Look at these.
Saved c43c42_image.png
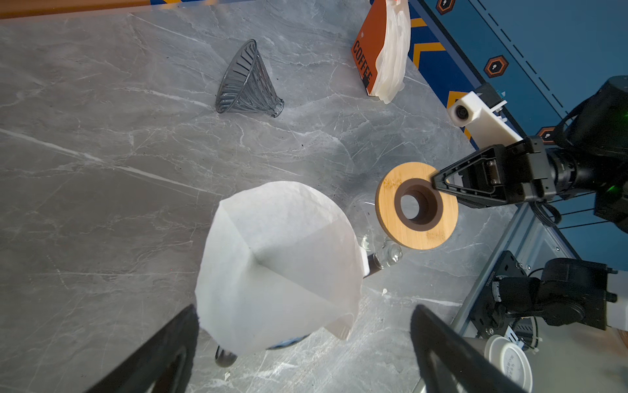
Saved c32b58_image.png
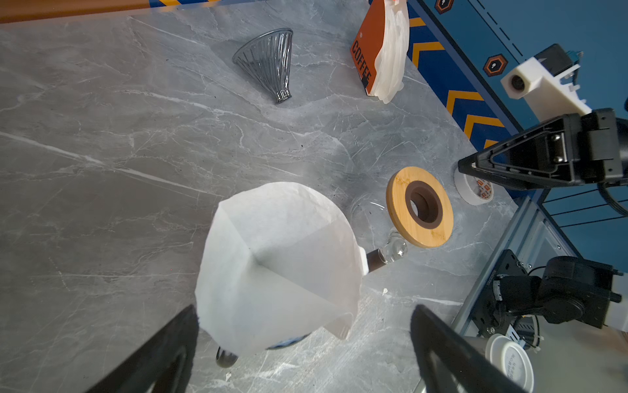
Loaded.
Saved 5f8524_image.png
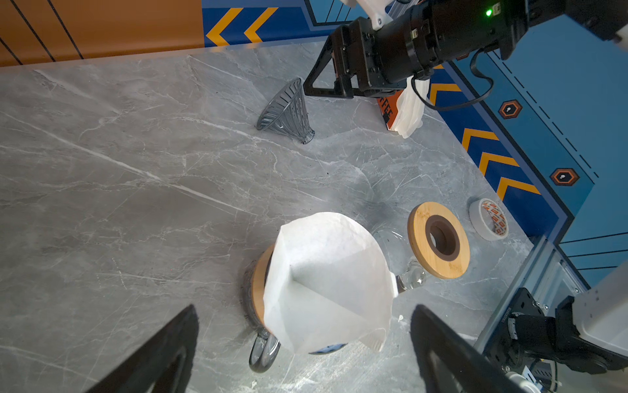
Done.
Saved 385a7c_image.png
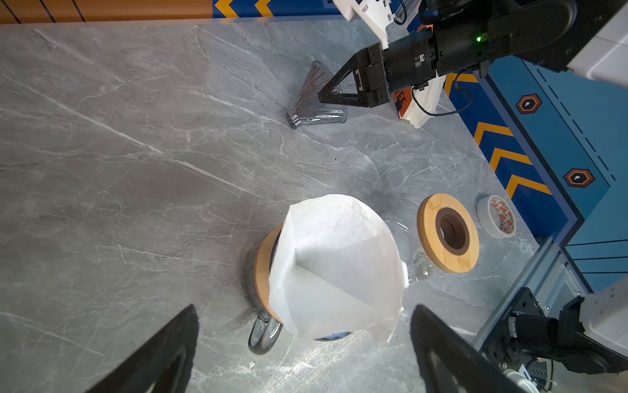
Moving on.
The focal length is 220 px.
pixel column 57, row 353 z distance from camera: 0.221 meters.
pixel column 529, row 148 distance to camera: 0.572 meters.
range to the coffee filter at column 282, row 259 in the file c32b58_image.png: 0.203 meters.
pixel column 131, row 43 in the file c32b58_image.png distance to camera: 0.342 meters.
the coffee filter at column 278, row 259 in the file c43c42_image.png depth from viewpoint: 0.205 meters.
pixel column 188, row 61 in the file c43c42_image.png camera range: 0.365 meters.
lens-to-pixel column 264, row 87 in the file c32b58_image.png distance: 0.405 meters.
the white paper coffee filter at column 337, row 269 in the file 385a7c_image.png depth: 0.210 meters.
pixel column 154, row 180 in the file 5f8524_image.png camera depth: 0.321 meters.
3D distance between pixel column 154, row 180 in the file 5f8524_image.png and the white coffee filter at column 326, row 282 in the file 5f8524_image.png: 0.280 meters.
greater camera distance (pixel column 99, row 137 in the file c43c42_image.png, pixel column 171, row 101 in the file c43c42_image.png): Pixel column 171, row 101 in the file c43c42_image.png.
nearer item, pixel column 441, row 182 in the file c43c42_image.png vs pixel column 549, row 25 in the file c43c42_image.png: Pixel column 441, row 182 in the file c43c42_image.png.
